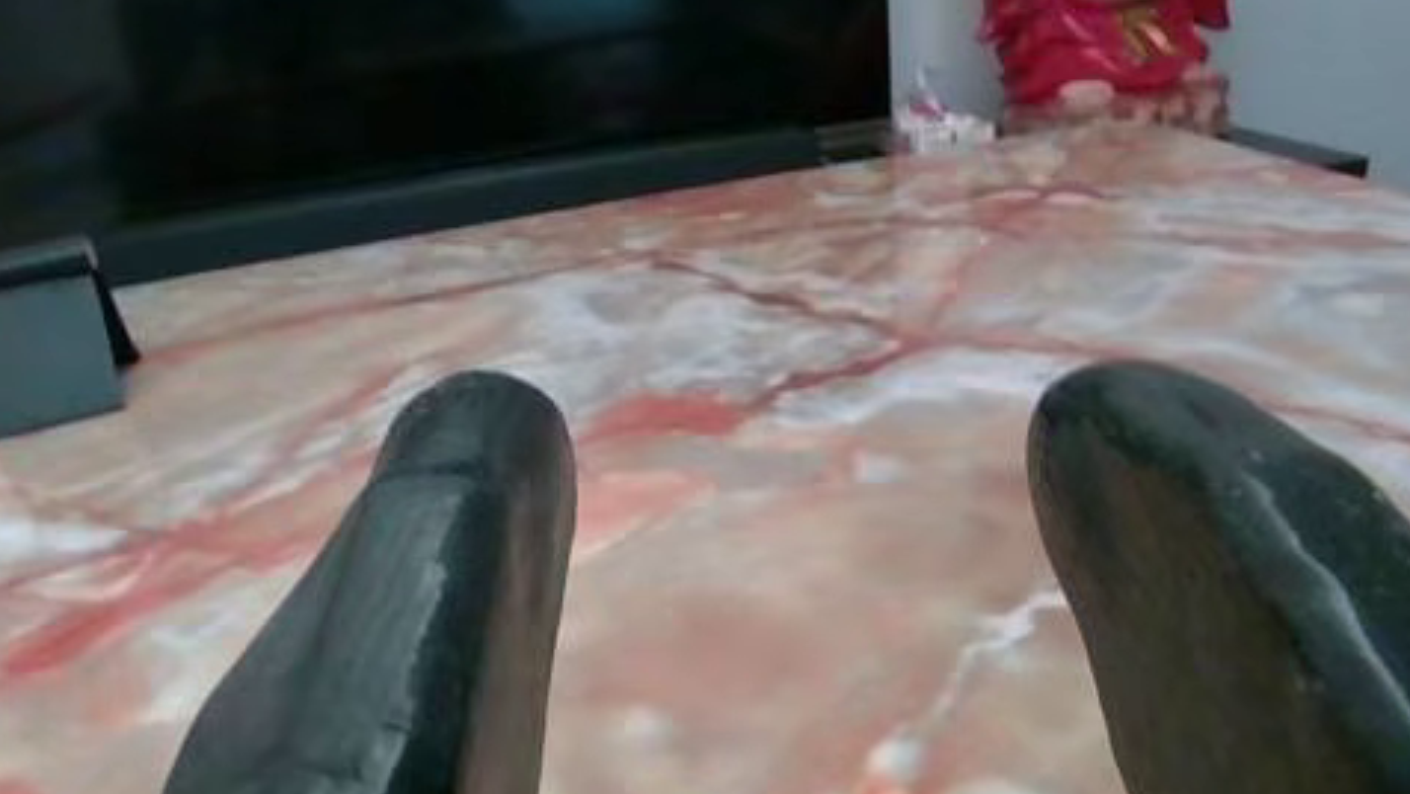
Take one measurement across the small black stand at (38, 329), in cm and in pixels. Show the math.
Actual span ≈ 8.6 cm
Edge pixels: (12, 249), (69, 421)
Apparent span = √((69 − 12)² + (421 − 249)²) = 181 px
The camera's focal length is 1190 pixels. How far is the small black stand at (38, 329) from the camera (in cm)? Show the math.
Depth = focal length × actual span ÷ apparent span = 1190 × 8.6 ÷ 181 = 56.5 cm
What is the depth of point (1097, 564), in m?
0.091
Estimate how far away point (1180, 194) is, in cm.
65.9
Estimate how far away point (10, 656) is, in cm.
37.7
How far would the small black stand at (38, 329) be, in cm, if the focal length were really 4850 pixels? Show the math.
Depth = focal length × actual span ÷ apparent span = 4850 × 8.6 ÷ 181 = 230.4 cm
